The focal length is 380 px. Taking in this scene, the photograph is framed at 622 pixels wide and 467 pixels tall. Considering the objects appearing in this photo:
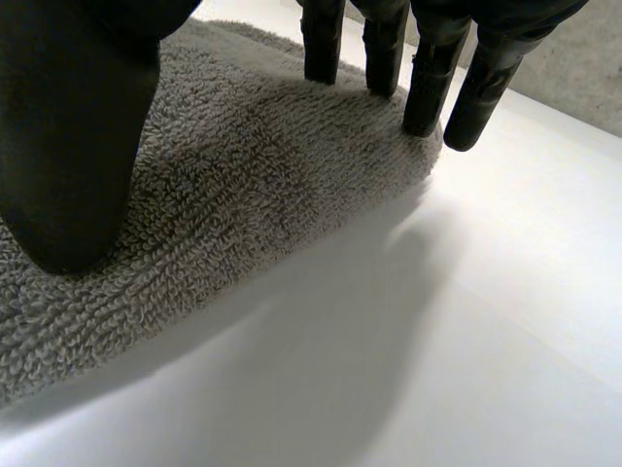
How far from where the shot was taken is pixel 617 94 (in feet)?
1.677

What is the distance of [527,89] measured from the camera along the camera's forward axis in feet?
1.872

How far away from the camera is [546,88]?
1.820ft
